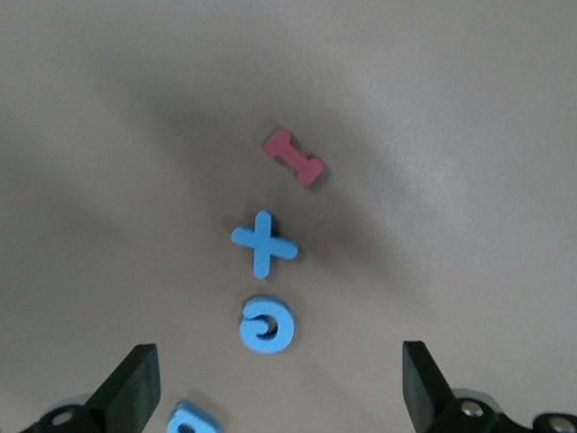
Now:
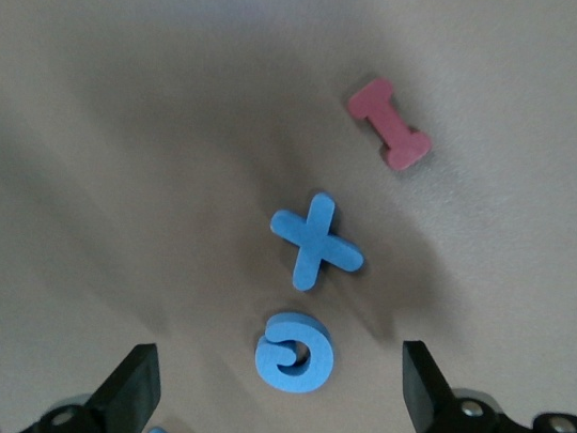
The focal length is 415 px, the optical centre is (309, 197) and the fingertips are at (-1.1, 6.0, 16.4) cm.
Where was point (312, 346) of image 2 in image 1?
[277, 317]
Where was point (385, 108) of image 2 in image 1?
[289, 147]
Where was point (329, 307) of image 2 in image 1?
[283, 285]
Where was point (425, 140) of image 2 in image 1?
[319, 163]
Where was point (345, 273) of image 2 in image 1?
[288, 260]
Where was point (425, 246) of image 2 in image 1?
[340, 231]
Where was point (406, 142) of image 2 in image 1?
[307, 166]
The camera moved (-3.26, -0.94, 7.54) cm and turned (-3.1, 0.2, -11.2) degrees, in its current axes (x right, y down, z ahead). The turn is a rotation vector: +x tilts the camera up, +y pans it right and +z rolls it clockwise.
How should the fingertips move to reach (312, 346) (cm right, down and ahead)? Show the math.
Match in image 1: (277, 317)
Lens distortion: small
Corrected for the turn = (277, 317) rotated by (3.1, -0.2, 11.2) degrees = (256, 285)
Disparity in y = 285 - 346 = -61 px
Pixels from centre = 285 - 197 = 88 px
Depth = (focal length · move down - pixels from centre · move ahead) / disparity = (415 · (-0.94) - 88 · 7.54) / (-61) = (-390.1 - 663.52) / (-61) = -1053.62 / (-61) = 17.3 cm
Right of the camera = (x - centre x) · depth / focal length = (312 - 309) · 17.3 / 415 = 0.1 cm
Down from the camera = (y - centre y) · depth / focal length = (346 - 197) · 17.3 / 415 = 6.2 cm
Offset = (right, down, depth) - fingertips = (0.1, 6.2, 17.3) - (-1.1, 6.0, 16.4) = (1.2, 0.2, 0.9) cm
Between the fingers? maybe
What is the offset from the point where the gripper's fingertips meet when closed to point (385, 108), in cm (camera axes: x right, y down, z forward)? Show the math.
Match in image 1: (289, 147)
Lens distortion: small
Corrected for the turn = (289, 147) rotated by (3.1, -0.2, 11.2) degrees = (300, 121)
Disparity in x = 300 - 385 = -85 px
Pixels from centre = 300 - 309 = -9 px
Depth = (focal length · move right - pixels from centre · move ahead) / disparity = (415 · (-3.26) - (-9) · 7.54) / (-85) = (-1352.9 - (-67.86)) / (-85) = -1285.04 / (-85) = 15.1 cm
Right of the camera = (x - centre x) · depth / focal length = (385 - 309) · 15.1 / 415 = 2.8 cm
Down from the camera = (y - centre y) · depth / focal length = (108 - 197) · 15.1 / 415 = -3.2 cm
Offset = (right, down, depth) - fingertips = (2.8, -3.2, 15.1) - (-1.1, 6.0, 16.4) = (3.9, -9.2, -1.3) cm
Between the fingers? no
